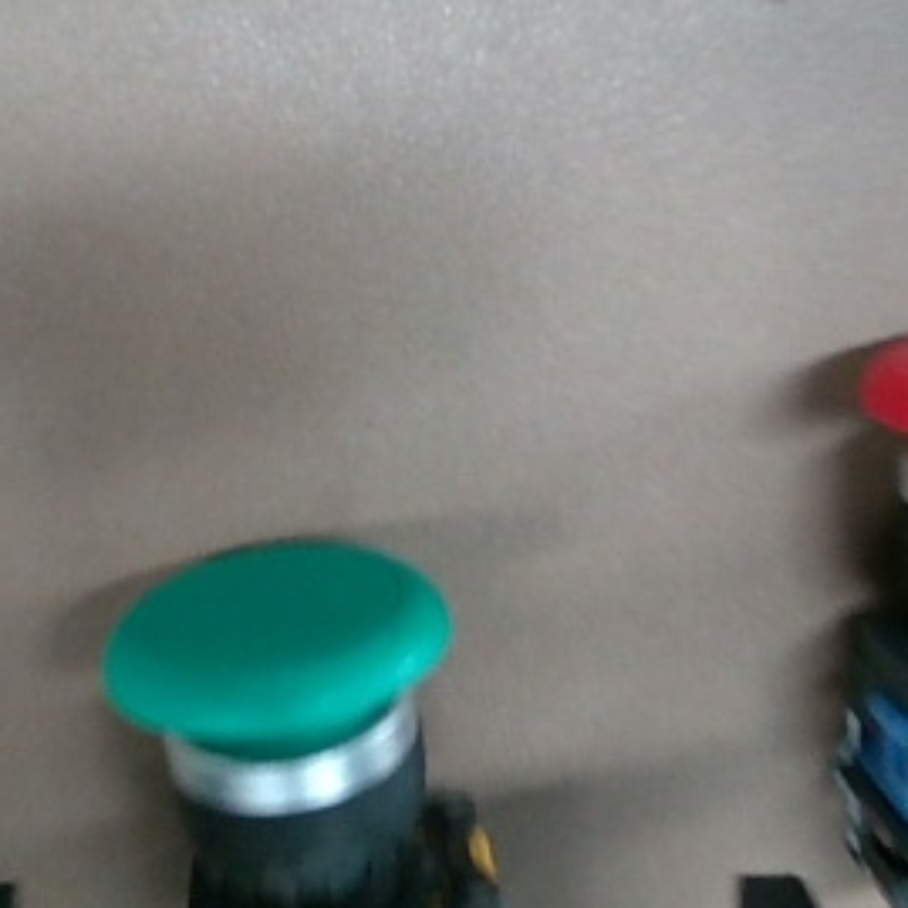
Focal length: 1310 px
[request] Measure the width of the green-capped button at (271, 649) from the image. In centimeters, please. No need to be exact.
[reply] 4cm.
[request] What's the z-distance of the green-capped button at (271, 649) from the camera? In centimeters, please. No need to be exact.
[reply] 14cm.
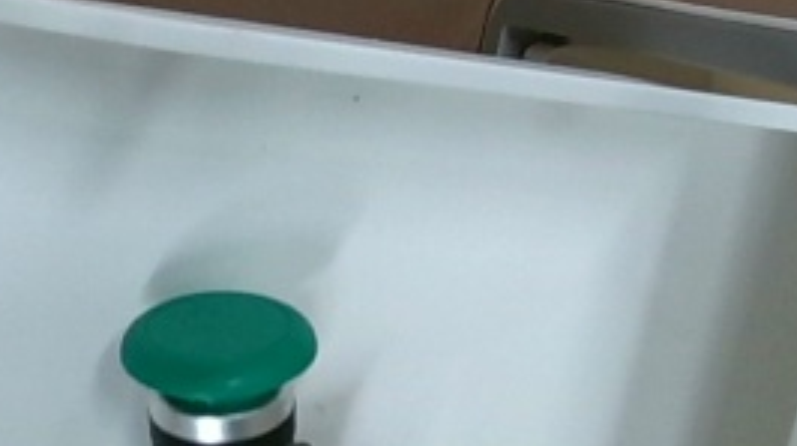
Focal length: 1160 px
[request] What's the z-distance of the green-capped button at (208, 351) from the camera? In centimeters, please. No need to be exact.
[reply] 22cm.
